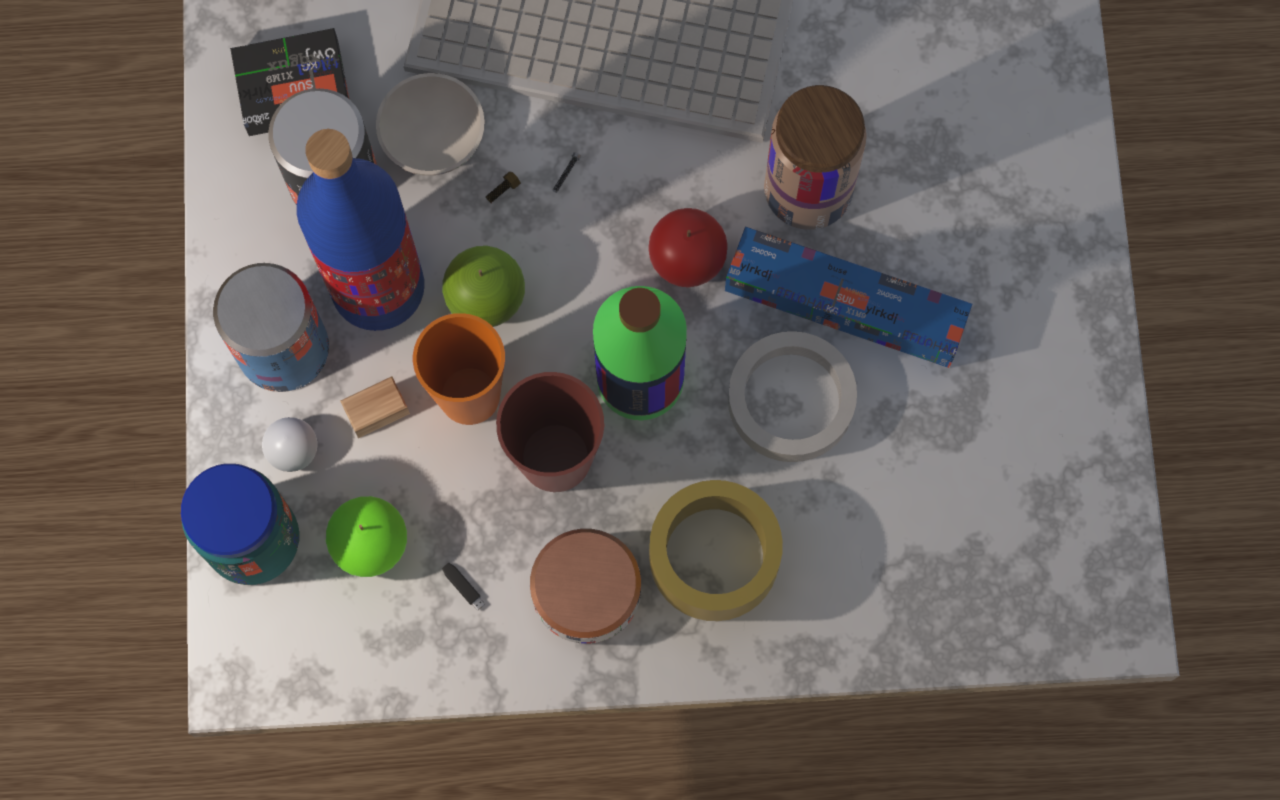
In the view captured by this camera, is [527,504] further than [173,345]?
No

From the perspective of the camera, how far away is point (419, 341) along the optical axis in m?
1.731

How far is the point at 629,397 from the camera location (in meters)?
1.764

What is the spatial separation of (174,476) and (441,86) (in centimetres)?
82.2

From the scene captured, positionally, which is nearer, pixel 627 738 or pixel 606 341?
pixel 606 341

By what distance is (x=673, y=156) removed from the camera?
6.185ft

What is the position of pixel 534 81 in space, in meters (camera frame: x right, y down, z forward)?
(-0.086, -0.260, 1.887)

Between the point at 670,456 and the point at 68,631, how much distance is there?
0.957 meters

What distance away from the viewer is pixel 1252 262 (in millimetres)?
2603

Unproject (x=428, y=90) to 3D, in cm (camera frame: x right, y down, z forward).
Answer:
(-17.3, -25.3, 188.4)

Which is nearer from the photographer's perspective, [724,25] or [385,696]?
[385,696]

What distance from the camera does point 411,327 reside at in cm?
184.8

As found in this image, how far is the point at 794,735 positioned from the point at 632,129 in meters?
0.835

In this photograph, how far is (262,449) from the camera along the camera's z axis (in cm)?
179.7

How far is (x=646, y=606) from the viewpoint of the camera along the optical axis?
1789mm

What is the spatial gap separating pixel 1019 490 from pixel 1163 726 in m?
0.759

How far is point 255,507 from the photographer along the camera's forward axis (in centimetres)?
169.5
